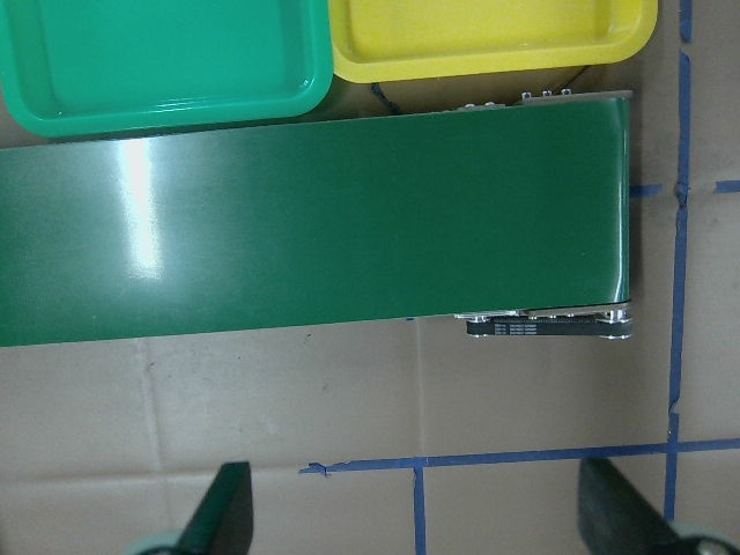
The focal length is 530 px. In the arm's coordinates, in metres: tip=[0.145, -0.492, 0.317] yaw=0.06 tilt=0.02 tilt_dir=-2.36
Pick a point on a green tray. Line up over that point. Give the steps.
Green tray: pixel (90, 66)
Spot straight below the gripper: (395, 318)
Error right in the image: about -0.249 m
Error up in the image: about 0.207 m
Image right, in the arm's axes = (cos(yaw), sin(yaw)) = (cos(0.06), sin(0.06)) = (0.998, 0.060)
Image up, in the arm's axes = (-sin(yaw), cos(yaw)) = (-0.060, 0.998)
Move = error right * image right + error up * image up = -0.249 * (0.998, 0.060) + 0.207 * (-0.060, 0.998) = (-0.261, 0.192) m
Target = tip + move = (0.145, -0.492) + (-0.261, 0.192) = (-0.116, -0.300) m
Distance to move = sqrt((-0.261)^2 + 0.192^2) = 0.324 m
Already lined up (within 0.02 m)? 0.324 >= 0.02, so no
